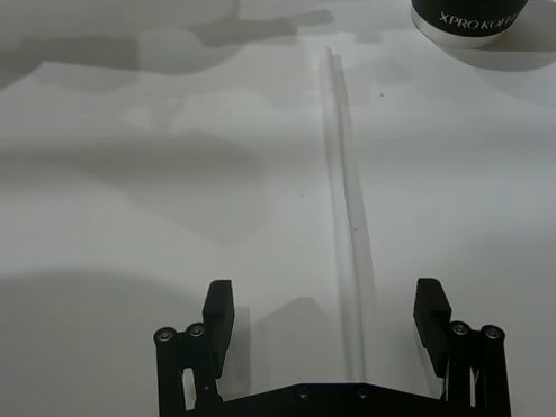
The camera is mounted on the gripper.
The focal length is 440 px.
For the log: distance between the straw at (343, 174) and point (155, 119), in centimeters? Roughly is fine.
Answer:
11cm
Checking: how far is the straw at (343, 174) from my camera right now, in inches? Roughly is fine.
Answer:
9in
